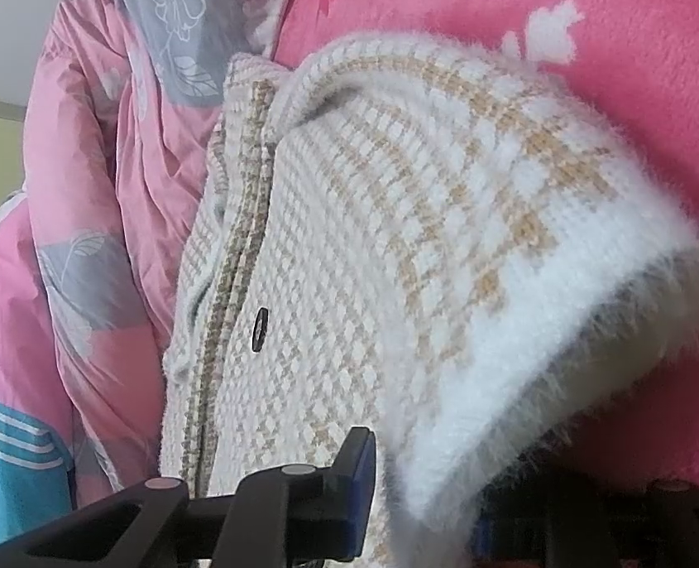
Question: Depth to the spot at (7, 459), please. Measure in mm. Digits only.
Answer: 745

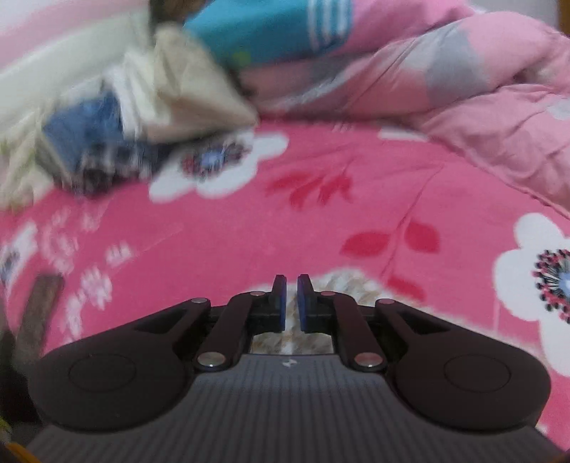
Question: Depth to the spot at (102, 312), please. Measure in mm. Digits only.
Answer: 234

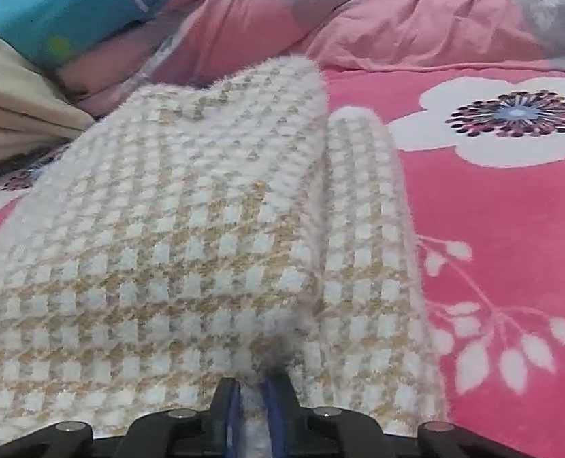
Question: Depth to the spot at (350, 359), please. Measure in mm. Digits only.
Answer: 147

